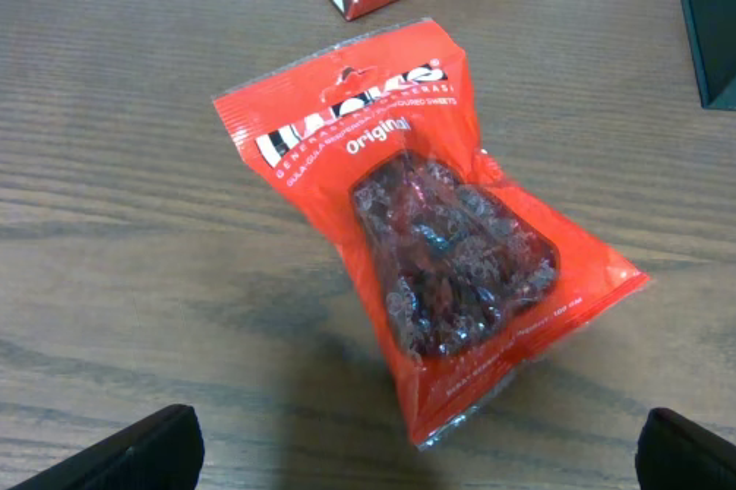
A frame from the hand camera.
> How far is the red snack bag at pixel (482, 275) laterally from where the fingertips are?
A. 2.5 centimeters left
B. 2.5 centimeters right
B. 2.5 centimeters right
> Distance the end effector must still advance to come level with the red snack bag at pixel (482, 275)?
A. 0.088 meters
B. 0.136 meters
A. 0.088 meters
